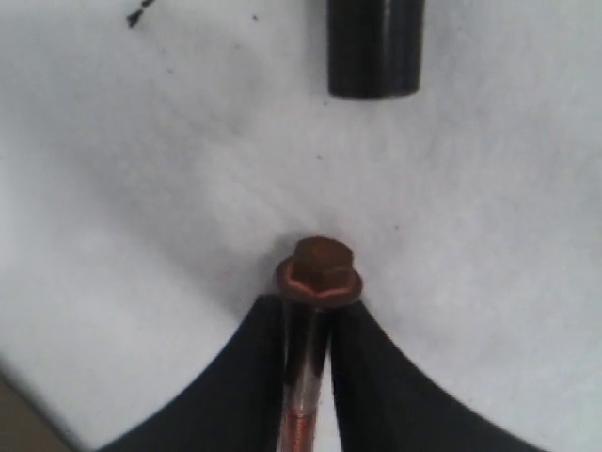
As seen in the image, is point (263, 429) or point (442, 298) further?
point (442, 298)

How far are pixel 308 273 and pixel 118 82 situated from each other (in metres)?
0.063

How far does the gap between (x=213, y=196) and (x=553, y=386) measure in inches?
3.92

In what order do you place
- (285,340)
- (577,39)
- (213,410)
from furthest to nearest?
(285,340) → (577,39) → (213,410)

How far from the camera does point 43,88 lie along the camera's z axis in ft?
0.370

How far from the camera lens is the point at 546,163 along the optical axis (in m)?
0.103

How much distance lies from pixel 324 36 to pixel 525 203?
0.058 metres

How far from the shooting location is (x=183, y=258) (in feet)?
0.403

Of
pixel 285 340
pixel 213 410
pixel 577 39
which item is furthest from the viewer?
pixel 285 340

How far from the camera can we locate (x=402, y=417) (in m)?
0.066

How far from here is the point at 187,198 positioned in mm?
117

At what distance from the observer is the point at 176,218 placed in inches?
4.70

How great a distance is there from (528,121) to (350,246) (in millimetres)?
48

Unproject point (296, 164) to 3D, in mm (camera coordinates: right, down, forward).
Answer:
(-1, -10, 110)

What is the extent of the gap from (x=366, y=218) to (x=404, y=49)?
1.62 inches

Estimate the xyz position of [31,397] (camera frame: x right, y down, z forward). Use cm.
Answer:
(-8.4, 6.0, 14.6)

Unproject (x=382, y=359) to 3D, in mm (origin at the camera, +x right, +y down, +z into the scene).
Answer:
(15, 28, 84)

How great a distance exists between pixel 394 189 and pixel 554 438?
82 mm

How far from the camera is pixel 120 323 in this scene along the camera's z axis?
0.132 metres

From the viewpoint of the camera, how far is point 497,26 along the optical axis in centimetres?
9.5

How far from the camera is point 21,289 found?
0.133 m

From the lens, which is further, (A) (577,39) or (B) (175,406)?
(A) (577,39)

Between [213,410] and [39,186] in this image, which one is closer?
[213,410]
